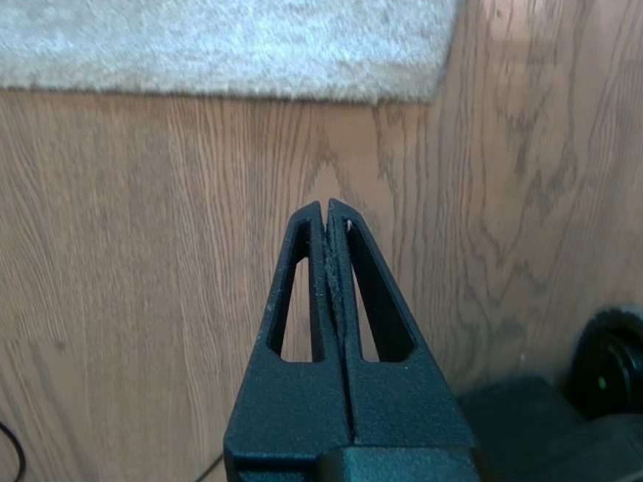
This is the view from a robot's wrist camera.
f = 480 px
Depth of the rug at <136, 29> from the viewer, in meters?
around 0.368 m

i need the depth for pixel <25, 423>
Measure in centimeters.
around 56.9 cm

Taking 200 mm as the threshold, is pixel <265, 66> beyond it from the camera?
yes

